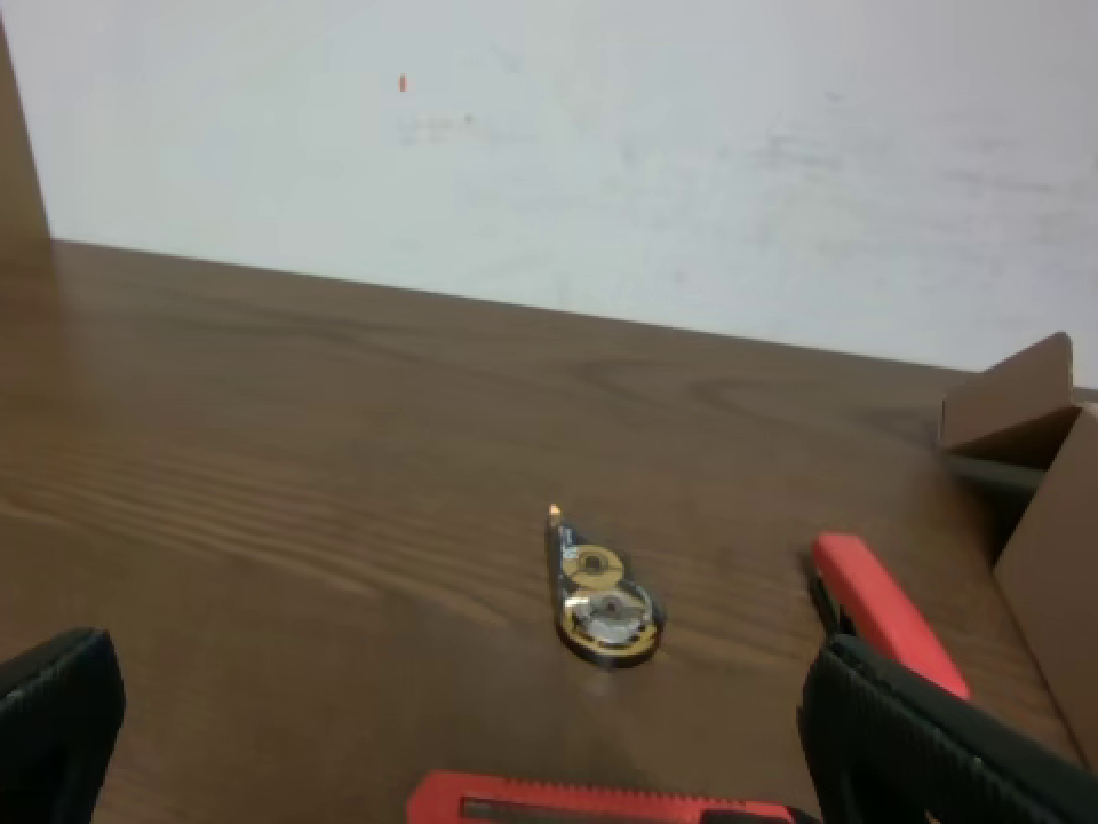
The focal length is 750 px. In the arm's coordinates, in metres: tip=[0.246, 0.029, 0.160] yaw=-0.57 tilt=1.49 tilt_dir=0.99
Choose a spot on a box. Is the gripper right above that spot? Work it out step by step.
Box: pixel (1089, 564)
Where the gripper would land: below the image
Gap right in the image: about 0.268 m
Gap up in the image: about 0.162 m
Image right, in the arm's axes = (cos(yaw), sin(yaw)) = (cos(-0.57), sin(-0.57)) = (0.842, -0.540)
Image up, in the arm's axes = (-sin(yaw), cos(yaw)) = (0.540, 0.842)
Move = gap right * image right + gap up * image up = 0.268 * (0.842, -0.540) + 0.162 * (0.540, 0.842) = (0.313, -0.008) m
New position = tip + move = (0.246, 0.029) + (0.313, -0.008) = (0.559, 0.021) m
Distance to move = sqrt(0.313^2 + (-0.008)^2) = 0.313 m
Lined up (within 0.02 m)? 0.313 >= 0.02, so no
